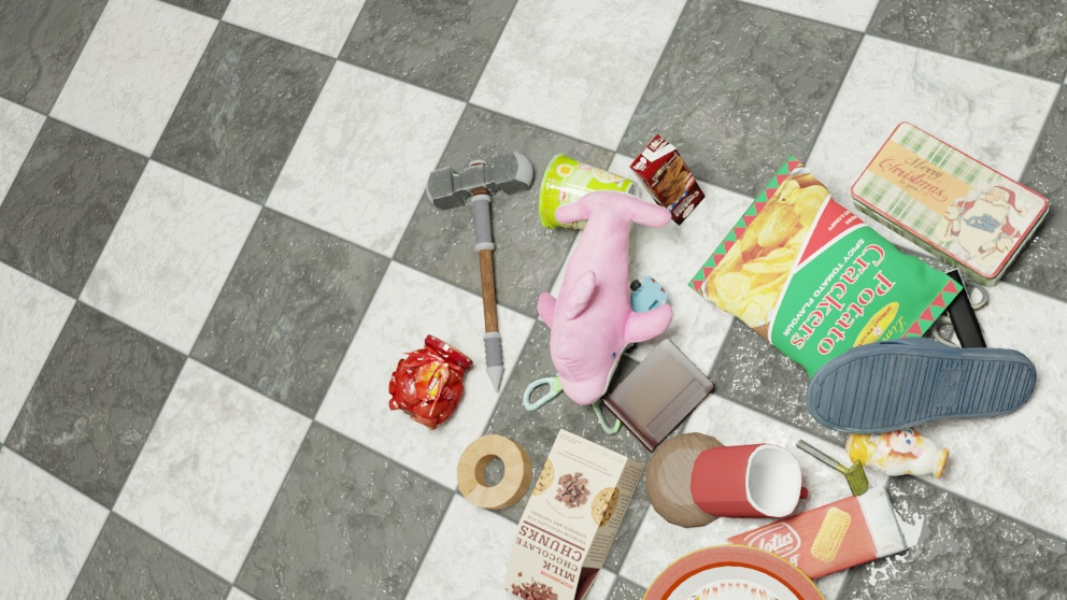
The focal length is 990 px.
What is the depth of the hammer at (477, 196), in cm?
132.2
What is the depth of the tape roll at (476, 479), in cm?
126.1
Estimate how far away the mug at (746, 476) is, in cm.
112.3
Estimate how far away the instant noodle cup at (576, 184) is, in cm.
127.2
